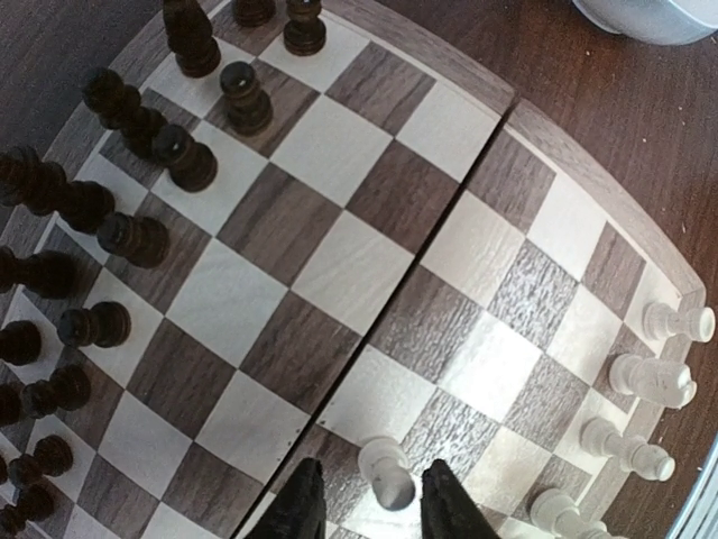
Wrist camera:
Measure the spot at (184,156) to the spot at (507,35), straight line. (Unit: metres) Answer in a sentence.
The distance from the spot at (184,156) to the spot at (507,35) is 0.169 m.
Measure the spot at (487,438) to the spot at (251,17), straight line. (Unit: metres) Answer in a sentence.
The distance from the spot at (487,438) to the spot at (251,17) is 0.177 m.
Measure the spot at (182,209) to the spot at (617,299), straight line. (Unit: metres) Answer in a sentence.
The distance from the spot at (182,209) to the spot at (617,299) is 0.168 m.
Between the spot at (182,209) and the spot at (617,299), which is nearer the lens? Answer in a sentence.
From the camera's viewpoint, the closer of the spot at (617,299) and the spot at (182,209) is the spot at (182,209).
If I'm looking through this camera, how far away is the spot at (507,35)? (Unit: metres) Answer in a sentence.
The distance between the camera and the spot at (507,35) comes out to 0.160 m.
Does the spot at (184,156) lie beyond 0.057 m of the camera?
Yes
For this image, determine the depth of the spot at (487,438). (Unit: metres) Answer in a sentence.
In camera coordinates, the spot at (487,438) has a depth of 0.122 m.
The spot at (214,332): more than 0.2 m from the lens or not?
No
